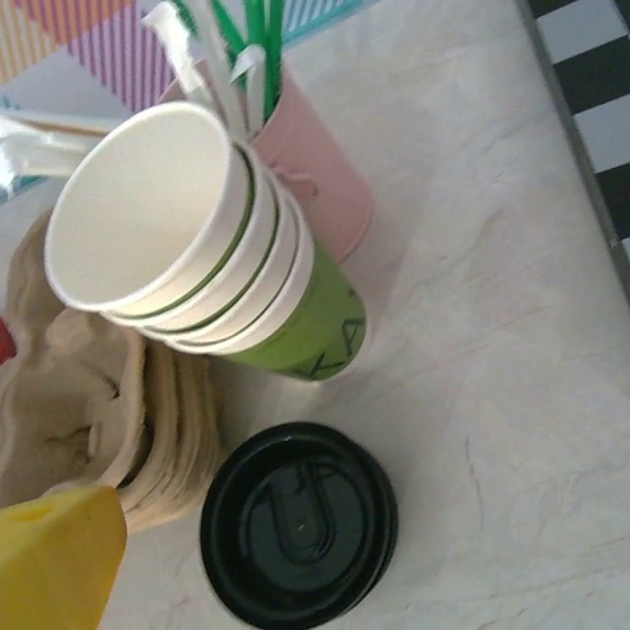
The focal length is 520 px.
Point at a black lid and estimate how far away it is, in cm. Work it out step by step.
Pixel: (301, 515)
Opposite edges: (201, 526), (397, 526)
Size in pixels = 397 − 201 = 196 px
True size ≈ 9.3 cm
Distance = focal length × true size ÷ size in pixels = 520 × 9.3 ÷ 196 = 24.7 cm
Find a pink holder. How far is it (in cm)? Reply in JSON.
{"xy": [294, 145], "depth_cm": 27.0}
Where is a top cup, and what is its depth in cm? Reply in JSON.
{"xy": [148, 213], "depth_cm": 23.8}
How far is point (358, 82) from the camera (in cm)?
40.9
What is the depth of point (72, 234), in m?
0.211
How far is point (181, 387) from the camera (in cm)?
27.4
